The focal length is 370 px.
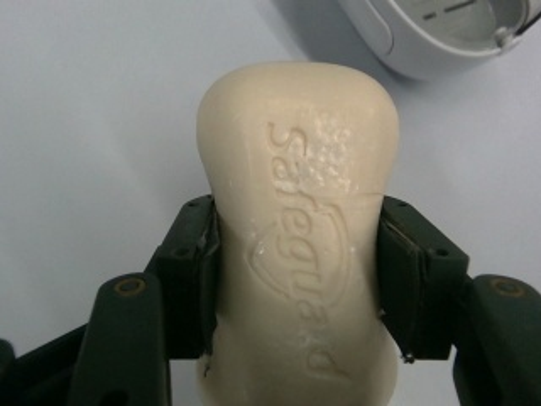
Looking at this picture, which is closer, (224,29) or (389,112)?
(389,112)

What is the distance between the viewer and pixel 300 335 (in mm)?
81

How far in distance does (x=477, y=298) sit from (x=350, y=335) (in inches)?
1.10

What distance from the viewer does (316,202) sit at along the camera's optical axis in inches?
3.22

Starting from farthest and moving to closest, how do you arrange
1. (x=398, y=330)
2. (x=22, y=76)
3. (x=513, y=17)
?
(x=22, y=76)
(x=513, y=17)
(x=398, y=330)

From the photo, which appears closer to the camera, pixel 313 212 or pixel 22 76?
pixel 313 212

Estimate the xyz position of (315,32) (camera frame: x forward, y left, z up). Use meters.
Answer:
(0.200, -0.024, 0.093)

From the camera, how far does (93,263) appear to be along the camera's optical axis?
0.562ft

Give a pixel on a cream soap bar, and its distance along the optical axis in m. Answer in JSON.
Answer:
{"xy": [298, 229], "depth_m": 0.082}

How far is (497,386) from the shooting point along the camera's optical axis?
55mm

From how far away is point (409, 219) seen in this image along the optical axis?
0.288 feet

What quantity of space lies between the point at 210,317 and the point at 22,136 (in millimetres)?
156

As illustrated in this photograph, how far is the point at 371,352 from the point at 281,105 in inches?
2.34

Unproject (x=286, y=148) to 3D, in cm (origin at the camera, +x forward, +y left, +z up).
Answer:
(8.1, -0.3, 1.2)

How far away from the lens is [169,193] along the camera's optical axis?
17.9cm

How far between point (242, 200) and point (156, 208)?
10.8 cm

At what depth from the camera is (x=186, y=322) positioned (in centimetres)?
7.3

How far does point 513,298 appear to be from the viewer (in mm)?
65
